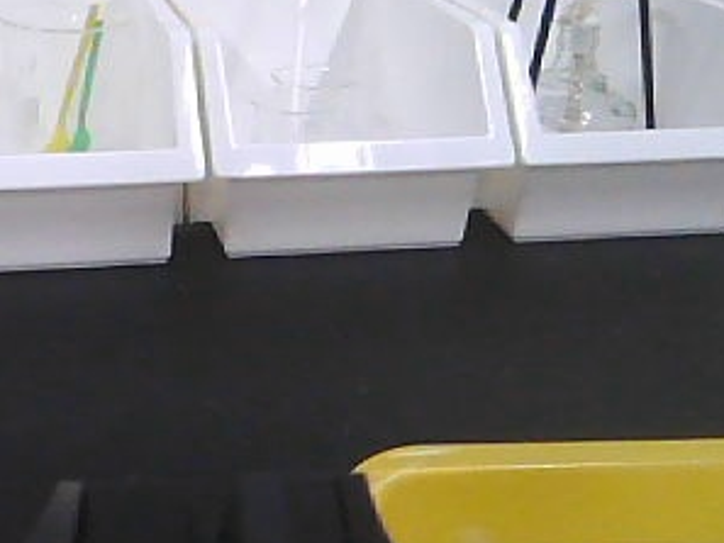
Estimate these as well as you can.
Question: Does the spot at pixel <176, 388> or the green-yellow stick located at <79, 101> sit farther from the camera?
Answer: The green-yellow stick located at <79, 101>.

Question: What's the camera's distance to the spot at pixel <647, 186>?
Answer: 67.3 cm.

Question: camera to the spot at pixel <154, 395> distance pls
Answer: 49.6 cm.

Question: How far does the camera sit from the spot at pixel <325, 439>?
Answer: 47.8 cm.

